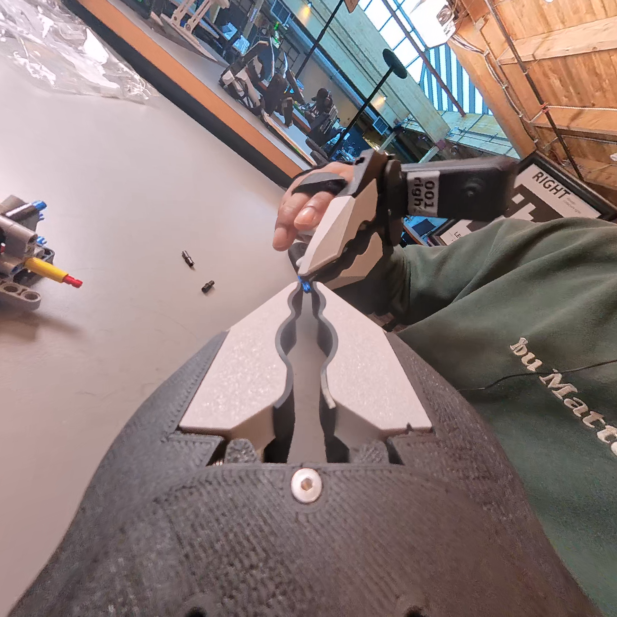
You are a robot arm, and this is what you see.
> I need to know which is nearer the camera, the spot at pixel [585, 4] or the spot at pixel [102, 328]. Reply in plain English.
Weighing the spot at pixel [585, 4] against the spot at pixel [102, 328] for camera distance, the nearer is the spot at pixel [102, 328].
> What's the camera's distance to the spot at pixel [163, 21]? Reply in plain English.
The spot at pixel [163, 21] is at a depth of 75.7cm.
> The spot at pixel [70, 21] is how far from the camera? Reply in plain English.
The z-distance from the camera to the spot at pixel [70, 21] is 35.5cm.
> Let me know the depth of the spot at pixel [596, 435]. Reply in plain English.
The spot at pixel [596, 435] has a depth from the camera of 19.0cm.
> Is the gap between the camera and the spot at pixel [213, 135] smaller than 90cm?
Yes
